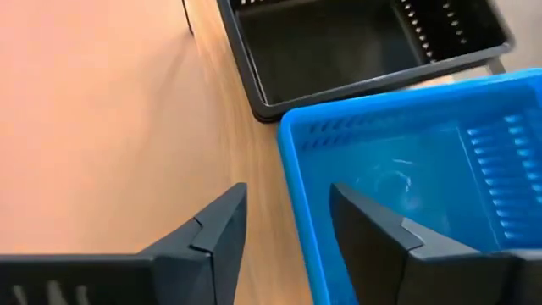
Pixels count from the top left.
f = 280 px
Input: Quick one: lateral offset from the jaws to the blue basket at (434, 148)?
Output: About 5 inches to the right.
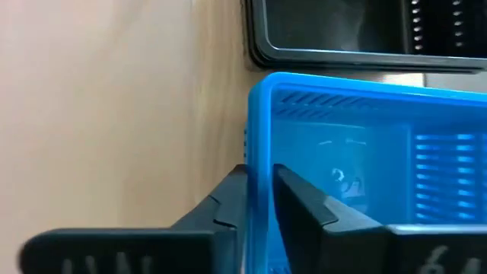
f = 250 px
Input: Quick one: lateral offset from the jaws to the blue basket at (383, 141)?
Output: About 4 inches to the right.
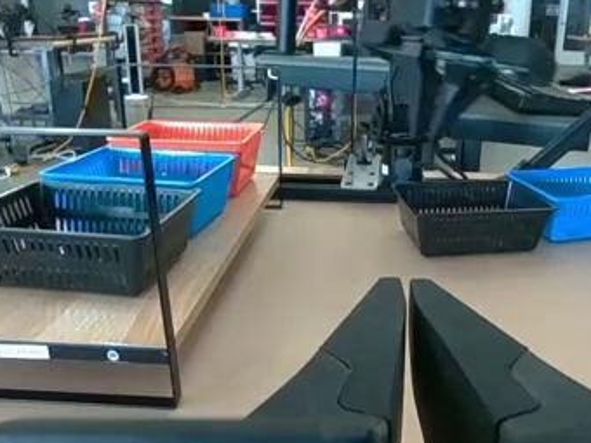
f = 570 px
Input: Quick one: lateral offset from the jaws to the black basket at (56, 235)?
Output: About 9 inches to the left.
